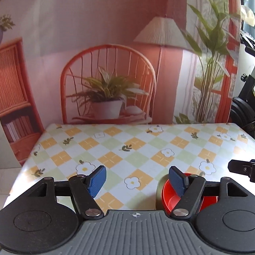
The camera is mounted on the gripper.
<question>Report the depth value at the point at (229, 173). Answer in millimeters. Digits only.</question>
<answer>383</answer>
<question>Work out which of the point at (154, 126) and the point at (199, 171) is closer to the camera.</question>
<answer>point at (199, 171)</answer>
<question>Which is closer to the camera if you compare the point at (223, 192) and the point at (82, 131)?</question>
<answer>point at (223, 192)</answer>
<question>the point at (163, 115) further from lens than the point at (115, 211)</question>
<answer>Yes.</answer>
<question>From the point at (199, 171), how far is the point at (115, 211)? Answer in millimeters. Digits only.</question>
<answer>421</answer>
